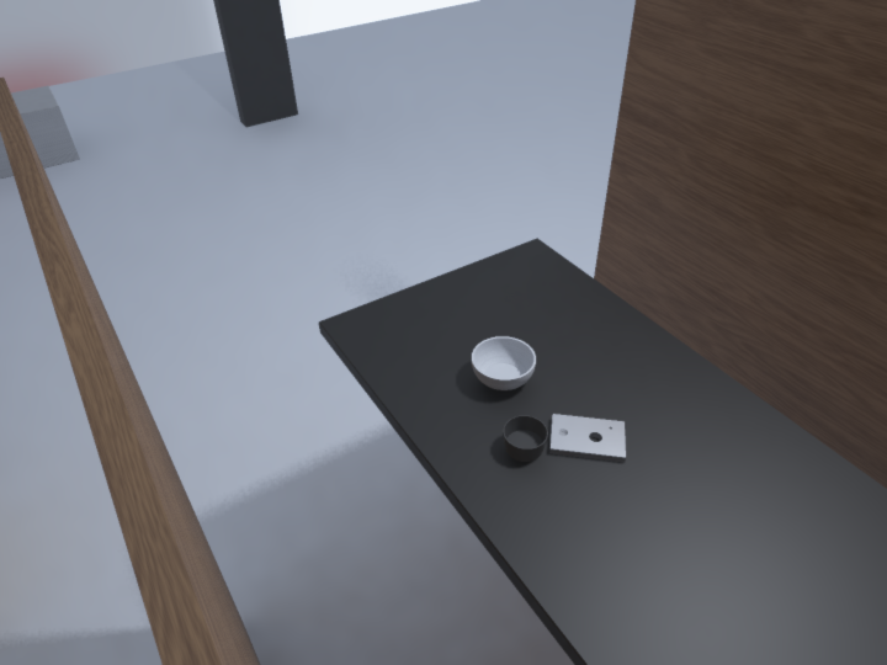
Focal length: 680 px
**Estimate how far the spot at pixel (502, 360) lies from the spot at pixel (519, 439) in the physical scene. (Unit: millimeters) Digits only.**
171

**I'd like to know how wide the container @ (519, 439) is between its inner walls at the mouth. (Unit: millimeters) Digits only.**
61

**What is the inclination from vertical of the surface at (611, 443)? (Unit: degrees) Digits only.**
90

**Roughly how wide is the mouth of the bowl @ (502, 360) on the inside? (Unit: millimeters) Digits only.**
96

